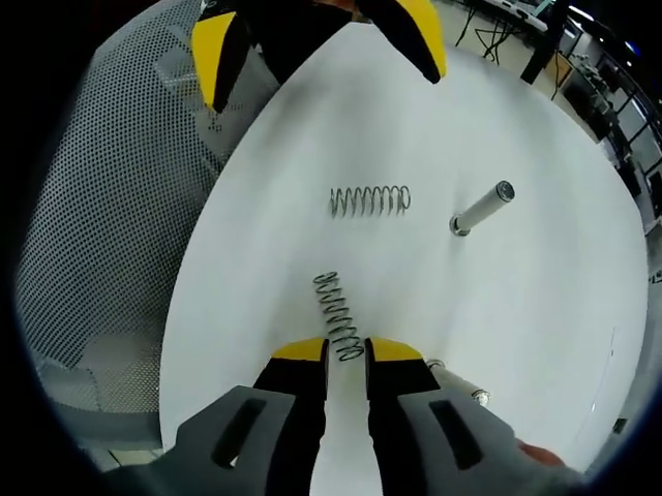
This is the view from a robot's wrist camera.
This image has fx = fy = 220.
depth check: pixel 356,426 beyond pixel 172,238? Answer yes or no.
no
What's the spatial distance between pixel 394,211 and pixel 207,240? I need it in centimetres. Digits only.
13.3
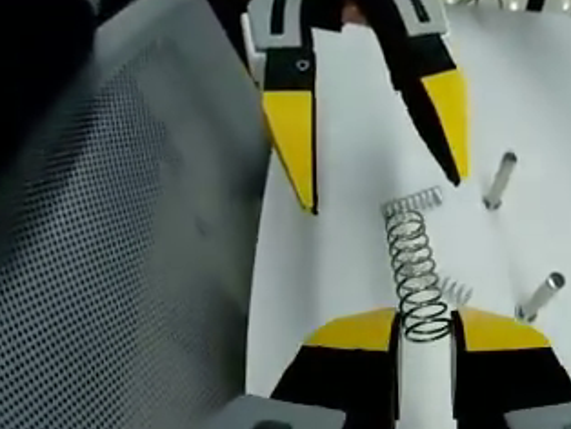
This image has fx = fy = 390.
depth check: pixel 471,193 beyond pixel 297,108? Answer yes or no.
yes
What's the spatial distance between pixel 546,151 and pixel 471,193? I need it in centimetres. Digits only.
10.3
